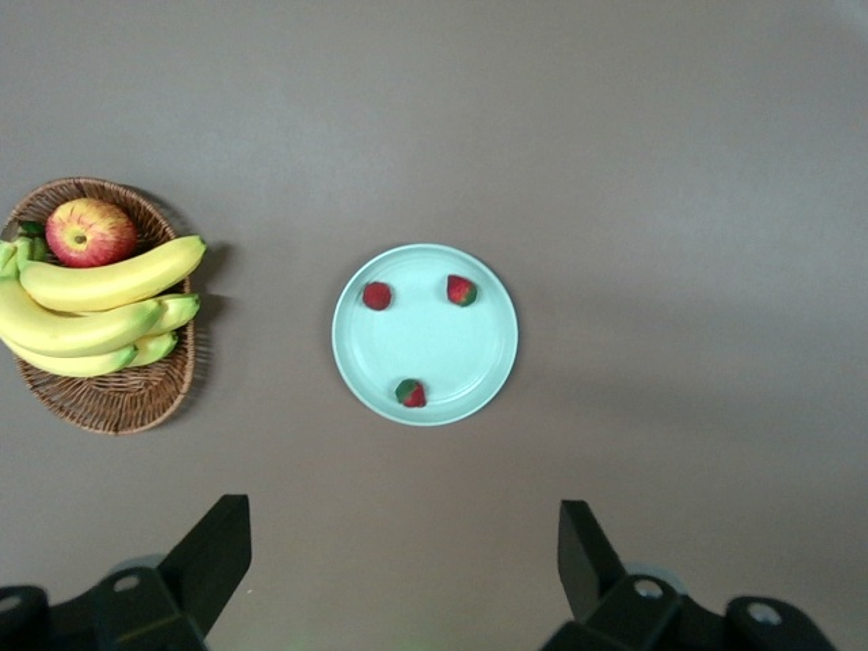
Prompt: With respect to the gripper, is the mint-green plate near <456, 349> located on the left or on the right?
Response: right

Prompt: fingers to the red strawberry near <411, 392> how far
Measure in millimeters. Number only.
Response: 413

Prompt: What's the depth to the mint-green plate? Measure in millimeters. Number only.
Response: 585

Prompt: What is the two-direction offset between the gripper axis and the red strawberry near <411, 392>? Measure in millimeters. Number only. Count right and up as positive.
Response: (-20, -41)

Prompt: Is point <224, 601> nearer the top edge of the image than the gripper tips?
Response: no

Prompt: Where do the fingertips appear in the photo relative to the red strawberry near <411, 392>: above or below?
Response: below

